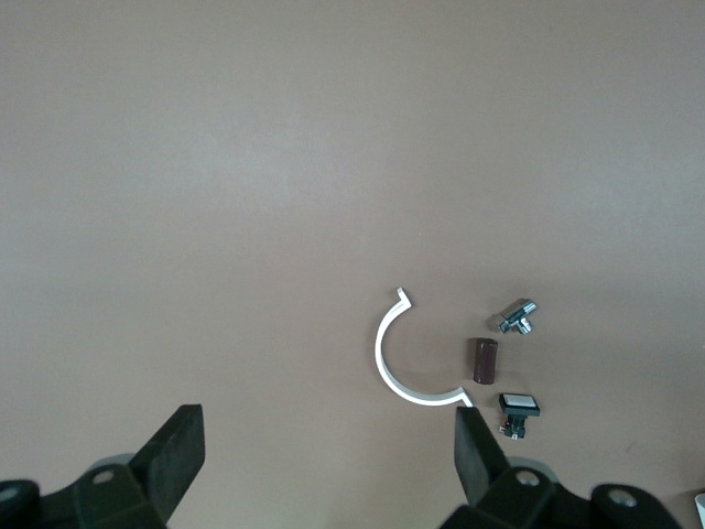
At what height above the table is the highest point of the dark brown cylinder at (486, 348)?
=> 1.1 inches
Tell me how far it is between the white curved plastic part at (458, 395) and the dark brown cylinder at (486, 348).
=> 3.2 inches
